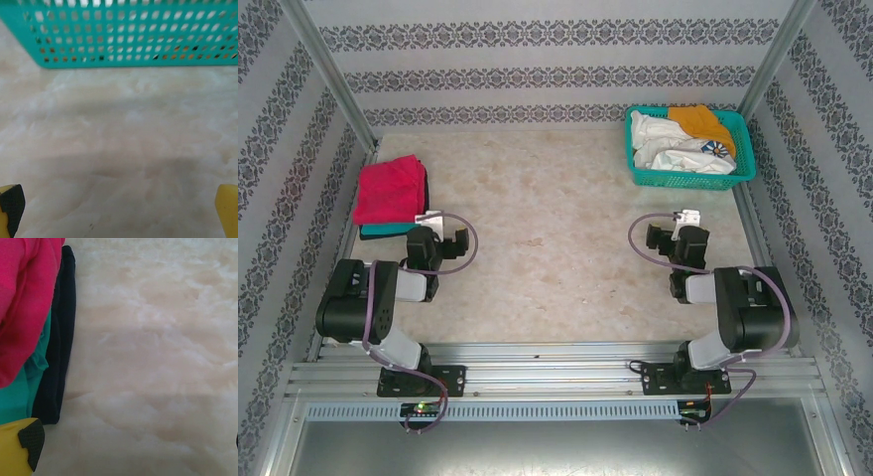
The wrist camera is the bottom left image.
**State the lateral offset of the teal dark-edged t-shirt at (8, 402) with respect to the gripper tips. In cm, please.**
left 8 centimetres

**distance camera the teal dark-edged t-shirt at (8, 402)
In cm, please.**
11 centimetres

